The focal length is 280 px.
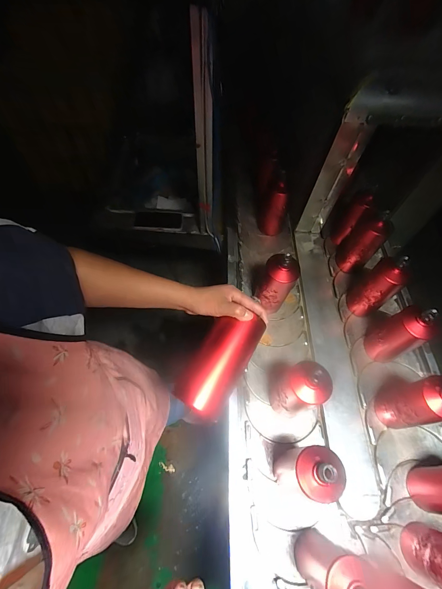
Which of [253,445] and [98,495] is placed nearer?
[98,495]

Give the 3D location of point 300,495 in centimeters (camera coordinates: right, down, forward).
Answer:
(16.5, 41.8, 58.7)

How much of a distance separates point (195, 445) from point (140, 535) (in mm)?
361

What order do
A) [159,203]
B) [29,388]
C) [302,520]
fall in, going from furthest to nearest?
[159,203], [302,520], [29,388]

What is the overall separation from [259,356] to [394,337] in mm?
320

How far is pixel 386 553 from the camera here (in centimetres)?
55.0

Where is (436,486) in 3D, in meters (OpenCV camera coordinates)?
(0.423, 0.377, 0.556)

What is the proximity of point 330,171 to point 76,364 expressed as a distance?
2.469ft

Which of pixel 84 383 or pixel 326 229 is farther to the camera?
pixel 326 229

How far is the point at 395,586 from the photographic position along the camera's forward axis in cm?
42.4

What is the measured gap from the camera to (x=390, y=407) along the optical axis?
628 millimetres

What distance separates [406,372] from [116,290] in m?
0.727

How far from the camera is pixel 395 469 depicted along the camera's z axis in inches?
24.53

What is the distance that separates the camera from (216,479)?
3.830 ft

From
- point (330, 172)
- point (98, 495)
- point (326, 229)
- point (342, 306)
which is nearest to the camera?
point (98, 495)

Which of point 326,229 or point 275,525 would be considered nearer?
point 275,525

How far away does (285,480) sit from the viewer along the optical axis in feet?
1.969

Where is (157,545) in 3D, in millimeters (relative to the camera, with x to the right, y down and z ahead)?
(-236, 938, 1058)

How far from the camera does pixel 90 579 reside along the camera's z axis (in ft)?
3.173

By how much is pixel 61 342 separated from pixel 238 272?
0.674m

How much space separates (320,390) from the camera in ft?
1.712

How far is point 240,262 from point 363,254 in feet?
1.179

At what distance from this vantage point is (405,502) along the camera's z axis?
0.592m
